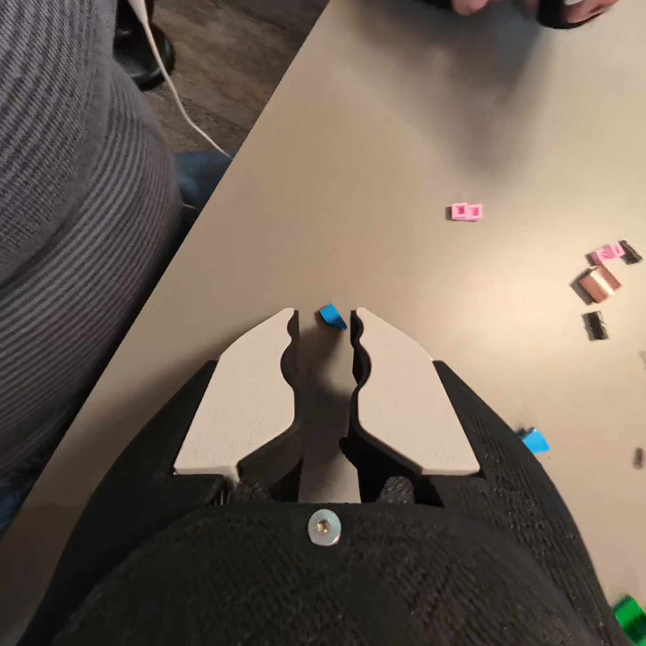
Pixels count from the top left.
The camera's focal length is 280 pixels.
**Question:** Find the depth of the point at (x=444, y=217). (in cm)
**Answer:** 16.4 cm from the camera.

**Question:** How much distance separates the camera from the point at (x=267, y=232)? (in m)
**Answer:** Depth: 0.160 m.

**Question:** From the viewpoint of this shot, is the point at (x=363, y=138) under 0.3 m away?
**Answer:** Yes.

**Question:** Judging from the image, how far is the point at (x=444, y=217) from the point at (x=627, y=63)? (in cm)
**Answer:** ~16.1 cm

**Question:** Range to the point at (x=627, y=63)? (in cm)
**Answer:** Somewhere near 18.1 cm.

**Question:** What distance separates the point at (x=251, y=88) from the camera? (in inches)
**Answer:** About 38.0 in from the camera.

